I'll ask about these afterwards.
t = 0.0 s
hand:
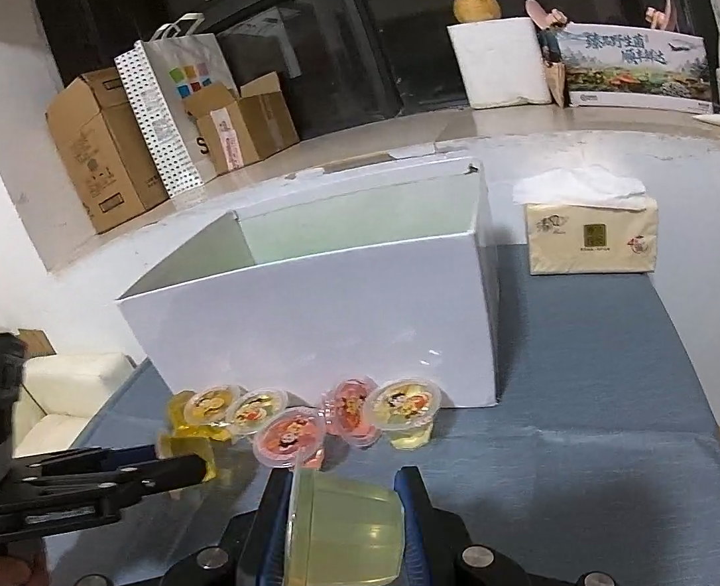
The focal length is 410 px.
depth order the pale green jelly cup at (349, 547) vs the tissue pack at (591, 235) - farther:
the tissue pack
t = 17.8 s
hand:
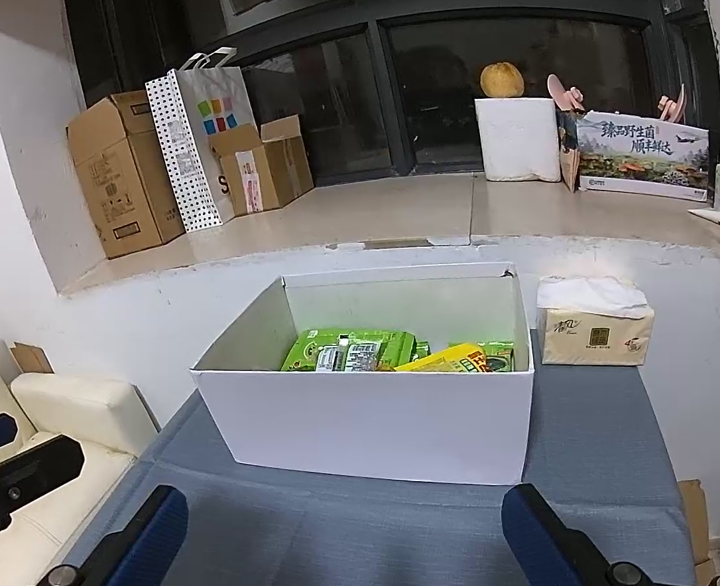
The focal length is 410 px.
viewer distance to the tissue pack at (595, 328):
39.7 centimeters
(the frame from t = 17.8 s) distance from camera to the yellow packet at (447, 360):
42.2 centimeters
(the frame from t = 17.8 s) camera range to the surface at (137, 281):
68.4 centimeters
